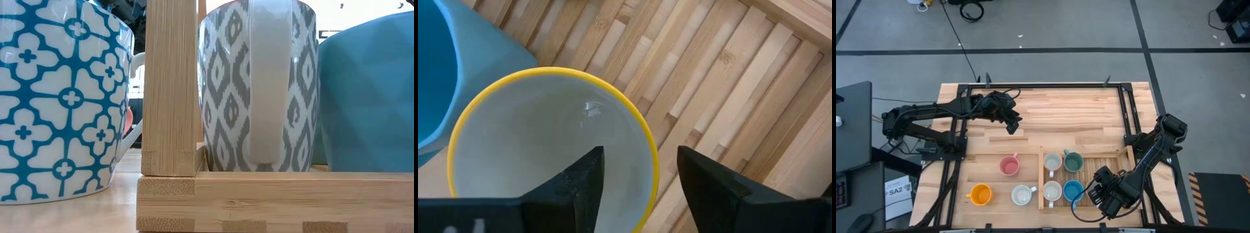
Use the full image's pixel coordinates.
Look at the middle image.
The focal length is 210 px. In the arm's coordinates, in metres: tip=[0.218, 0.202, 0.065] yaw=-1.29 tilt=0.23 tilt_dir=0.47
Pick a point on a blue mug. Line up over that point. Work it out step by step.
Blue mug: pixel (437, 77)
Spot straight below the gripper: (639, 126)
Offset right in the image: about -0.159 m
Offset up in the image: about 0.041 m
Image right, in the arm's axes = (cos(yaw), sin(yaw)) = (cos(-1.29), sin(-1.29)) = (0.277, -0.961)
Image up, in the arm's axes = (-sin(yaw), cos(yaw)) = (0.961, 0.277)
Move = offset right * image right + offset up * image up = -0.159 * (0.277, -0.961) + 0.041 * (0.961, 0.277) = (-0.005, 0.164) m
Goal = tip + move = (0.218, 0.202) + (-0.005, 0.164) = (0.213, 0.366) m
Distance to move = sqrt((-0.005)^2 + 0.164^2) = 0.164 m
Lined up before moving (within 0.02 m)? 0.164 >= 0.02, so no
